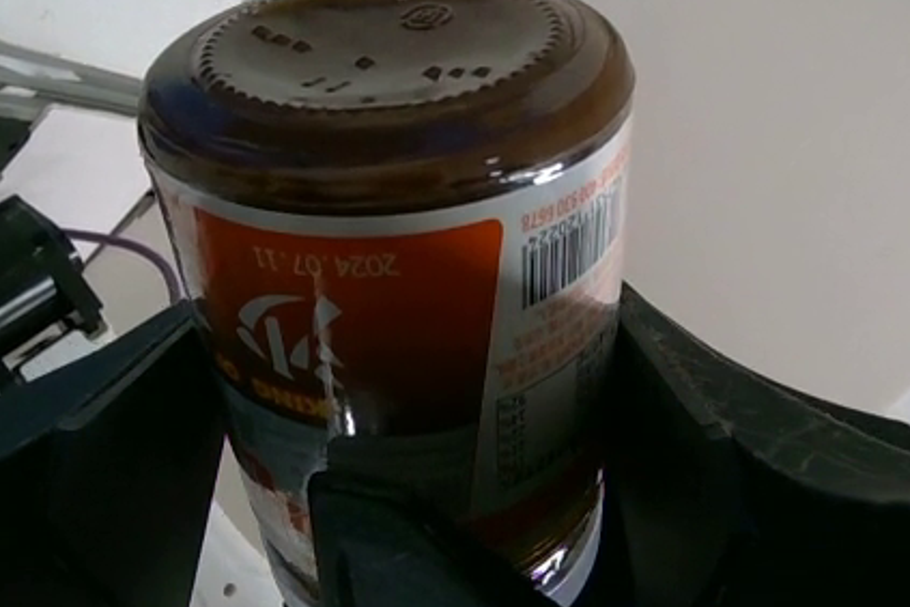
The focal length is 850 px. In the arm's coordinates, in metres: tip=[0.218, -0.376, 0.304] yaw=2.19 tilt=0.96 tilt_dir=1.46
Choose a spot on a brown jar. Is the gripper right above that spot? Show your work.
Brown jar: at (386, 156)
Spot straight below the gripper: above the picture
Gap right in the picture ≈ 0.011 m
Gap up in the picture ≈ 0.066 m (as if seen from straight overhead; perspective puts the point's pixel below the landing spot)
Picture right, in the arm's axes = (cos(yaw), sin(yaw)) = (cos(2.19), sin(2.19)) = (-0.580, 0.814)
Picture up, in the arm's axes = (-sin(yaw), cos(yaw)) = (-0.814, -0.580)
Move = gap right × picture right + gap up × picture up = 0.011 × (-0.580, 0.814) + 0.066 × (-0.814, -0.580) = (-0.060, -0.029) m
Target = tip + move = (0.218, -0.376) + (-0.060, -0.029) = (0.158, -0.405) m
Length of the move = √((-0.060)² + (-0.029)²) = 0.067 m
Lined up (within 0.02 m)? 0.067 ≥ 0.02, so no
